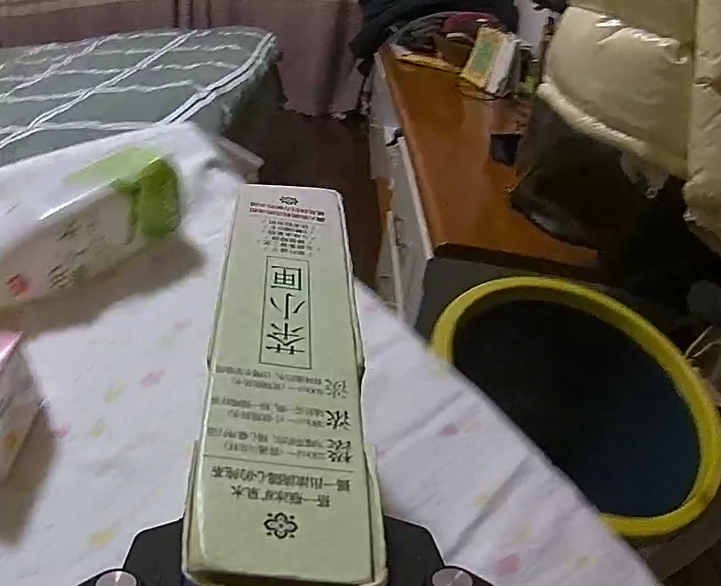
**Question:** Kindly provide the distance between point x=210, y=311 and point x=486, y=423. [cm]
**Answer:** about 14.7 cm

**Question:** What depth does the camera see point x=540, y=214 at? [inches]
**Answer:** about 31.2 in

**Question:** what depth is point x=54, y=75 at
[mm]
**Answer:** about 1385 mm

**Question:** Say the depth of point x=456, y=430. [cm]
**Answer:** about 22.5 cm

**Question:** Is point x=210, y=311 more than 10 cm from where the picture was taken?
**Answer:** yes

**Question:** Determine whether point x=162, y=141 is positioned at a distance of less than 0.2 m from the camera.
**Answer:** no

